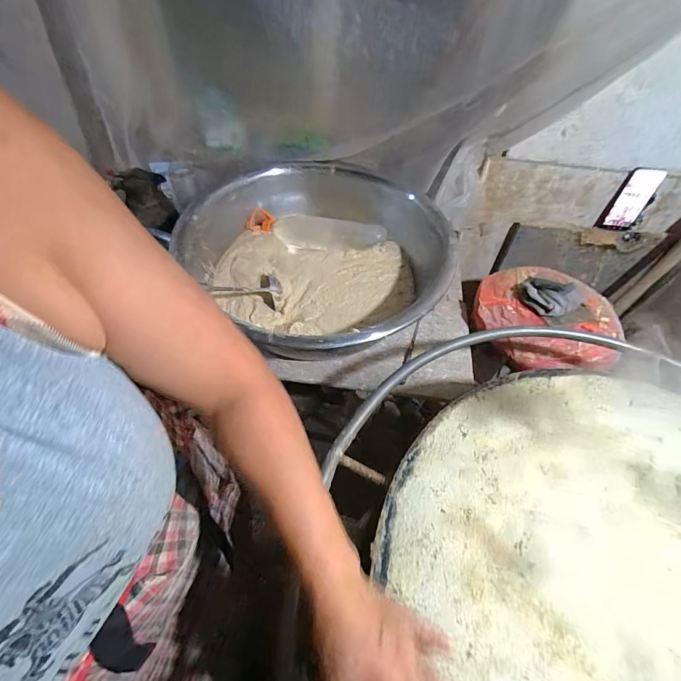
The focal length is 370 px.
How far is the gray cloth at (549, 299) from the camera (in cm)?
85.9
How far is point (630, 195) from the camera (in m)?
0.937
